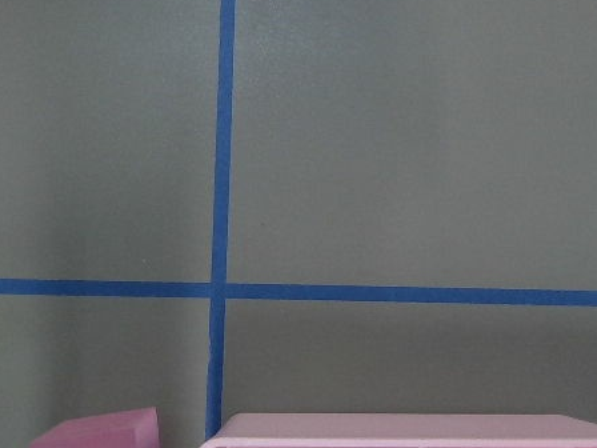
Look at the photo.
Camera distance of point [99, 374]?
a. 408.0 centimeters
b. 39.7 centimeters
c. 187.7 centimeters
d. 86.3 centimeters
b. 39.7 centimeters
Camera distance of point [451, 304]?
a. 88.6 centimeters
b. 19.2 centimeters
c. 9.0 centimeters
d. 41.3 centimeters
d. 41.3 centimeters
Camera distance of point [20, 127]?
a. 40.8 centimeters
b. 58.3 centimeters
a. 40.8 centimeters
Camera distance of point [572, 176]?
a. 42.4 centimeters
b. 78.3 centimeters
a. 42.4 centimeters
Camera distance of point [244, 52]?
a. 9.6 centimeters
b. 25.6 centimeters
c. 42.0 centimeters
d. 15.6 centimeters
c. 42.0 centimeters
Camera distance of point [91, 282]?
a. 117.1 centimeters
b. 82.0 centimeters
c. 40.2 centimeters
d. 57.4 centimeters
c. 40.2 centimeters
